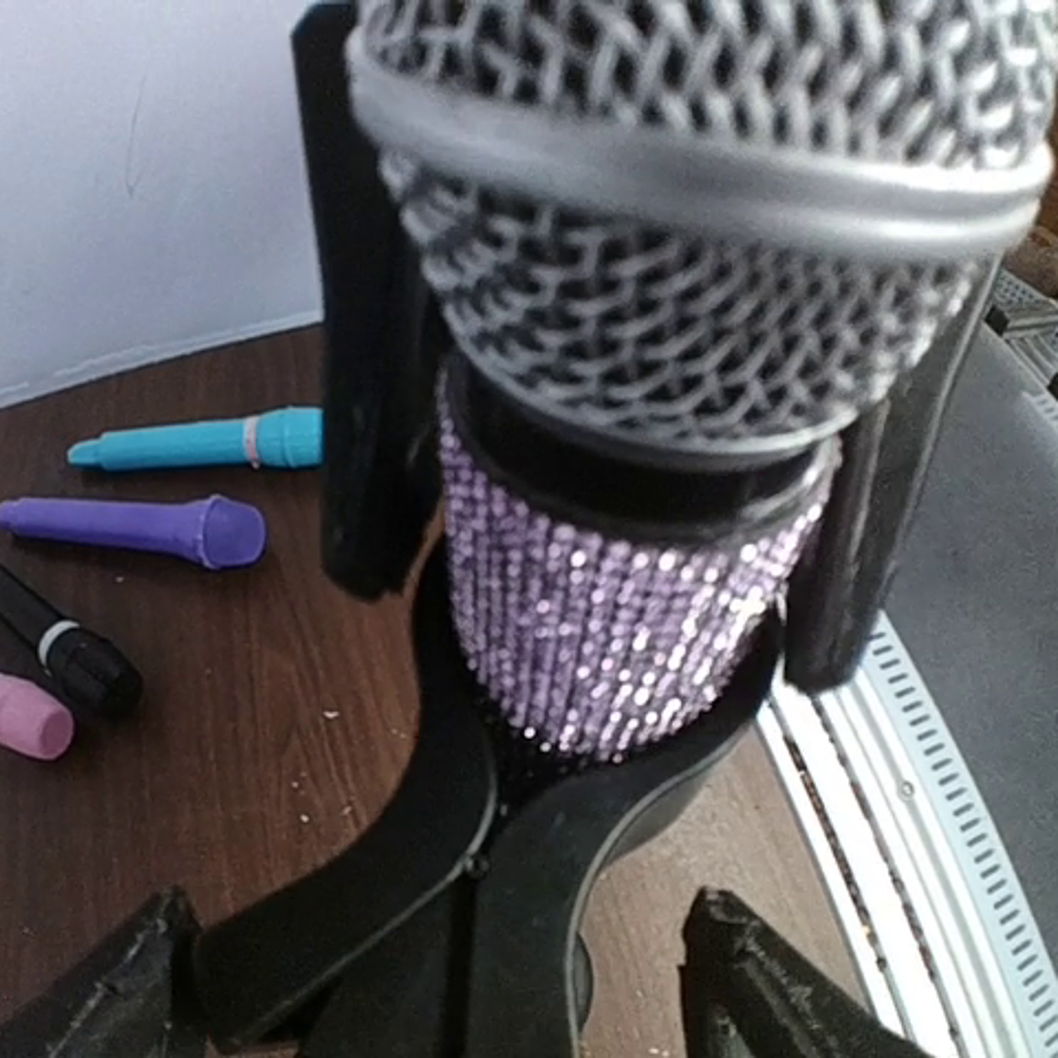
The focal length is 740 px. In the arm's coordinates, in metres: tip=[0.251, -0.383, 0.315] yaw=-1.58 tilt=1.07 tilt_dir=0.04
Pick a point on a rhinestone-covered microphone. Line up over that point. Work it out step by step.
Rhinestone-covered microphone: pixel (843, 148)
Where the gripper would land: (446, 937)
Gap right in the picture ~ 0.034 m
Gap up in the picture ~ 0.031 m
Picture right, in the arm's axes = (cos(yaw), sin(yaw)) = (cos(-1.58), sin(-1.58)) = (-0.009, -1.000)
Picture up, in the arm's axes = (-sin(yaw), cos(yaw)) = (1.000, -0.009)
Move = gap right * picture right + gap up * picture up = 0.034 * (-0.009, -1.000) + 0.031 * (1.000, -0.009) = (0.031, -0.034) m
Goal = tip + move = (0.251, -0.383) + (0.031, -0.034) = (0.282, -0.417) m
Distance to move = sqrt(0.031**2 + (-0.034)**2) = 0.046 m
Lined up already (within 0.02 m)? 0.046 >= 0.02, so no
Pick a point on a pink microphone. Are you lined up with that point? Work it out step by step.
Pink microphone: pixel (9, 706)
Where the gripper would land: (446, 937)
Gap right in the picture ~ -0.296 m
Gap up in the picture ~ 0.151 m
Picture right, in the arm's axes = (cos(yaw), sin(yaw)) = (cos(-1.58), sin(-1.58)) = (-0.009, -1.000)
Picture up, in the arm's axes = (-sin(yaw), cos(yaw)) = (1.000, -0.009)
Move = gap right * picture right + gap up * picture up = -0.296 * (-0.009, -1.000) + 0.151 * (1.000, -0.009) = (0.154, 0.295) m
Goal = tip + move = (0.251, -0.383) + (0.154, 0.295) = (0.405, -0.088) m
Distance to move = sqrt(0.154**2 + 0.295**2) = 0.333 m
Lined up (within 0.02 m)? 0.333 >= 0.02, so no
